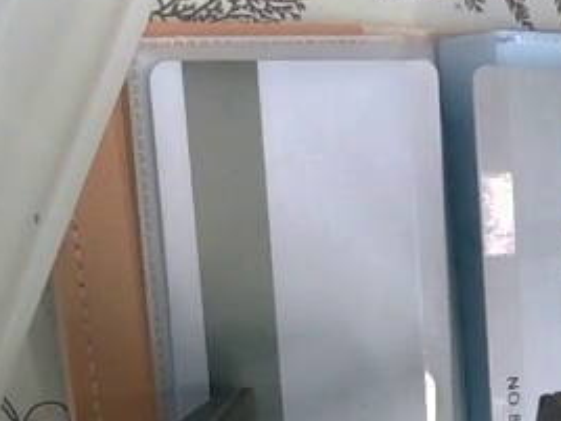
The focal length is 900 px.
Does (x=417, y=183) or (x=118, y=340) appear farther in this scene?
(x=417, y=183)

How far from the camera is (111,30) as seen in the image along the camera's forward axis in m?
0.119

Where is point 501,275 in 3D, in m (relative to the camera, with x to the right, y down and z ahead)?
(0.043, 0.012, 0.168)

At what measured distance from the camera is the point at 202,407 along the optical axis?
0.440 ft

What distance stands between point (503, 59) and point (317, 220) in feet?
0.164

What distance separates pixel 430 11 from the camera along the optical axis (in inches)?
7.18

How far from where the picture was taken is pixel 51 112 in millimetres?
112

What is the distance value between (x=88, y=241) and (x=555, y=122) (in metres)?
0.093

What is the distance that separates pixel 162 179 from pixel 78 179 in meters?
0.028

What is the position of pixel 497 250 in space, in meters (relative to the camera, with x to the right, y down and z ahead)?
(0.041, 0.008, 0.168)

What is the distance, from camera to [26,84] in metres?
0.107

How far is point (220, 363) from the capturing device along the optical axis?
0.147m

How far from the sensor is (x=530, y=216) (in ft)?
0.565

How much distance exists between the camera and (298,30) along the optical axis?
0.539 feet

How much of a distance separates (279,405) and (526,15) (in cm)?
10.2

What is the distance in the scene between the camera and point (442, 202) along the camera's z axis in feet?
0.547

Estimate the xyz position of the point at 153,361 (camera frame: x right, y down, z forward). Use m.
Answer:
(-0.020, 0.024, 0.146)

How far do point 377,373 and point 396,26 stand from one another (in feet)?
0.224

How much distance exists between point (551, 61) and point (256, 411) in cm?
9.0
